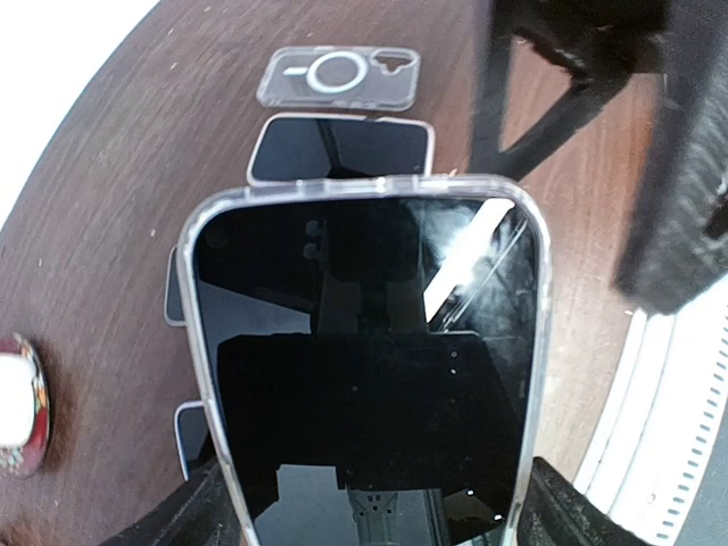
1. What depth does the camera see the phone case located at 540,320 at?
Around 7.2 centimeters
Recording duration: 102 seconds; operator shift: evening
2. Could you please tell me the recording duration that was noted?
The recording duration was 102 seconds.
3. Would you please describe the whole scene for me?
A black gripper is holding a phone-like object with a dark, glossy, reflective face and a pale rim close to the camera. Behind it, more dark-screened phones and a clear phone case with a white ring lie on a brown surface. A round reddish item with something white on it is at the left edge, and pale strips with a row of slots run along the lower right.
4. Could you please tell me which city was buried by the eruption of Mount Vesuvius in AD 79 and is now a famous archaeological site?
Pompeii was buried by the eruption of Mount Vesuvius in AD 79.
5. Tell me the distance from the camera to the point at 399,47.
Around 33.9 centimeters
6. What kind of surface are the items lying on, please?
A brown wood-look tabletop
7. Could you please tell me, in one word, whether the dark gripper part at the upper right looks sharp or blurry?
Blurry
8. Give me the depth of the point at 577,316.
Around 26.5 centimeters
9. From the camera, how far is the point located at 342,149?
Around 30.3 centimeters
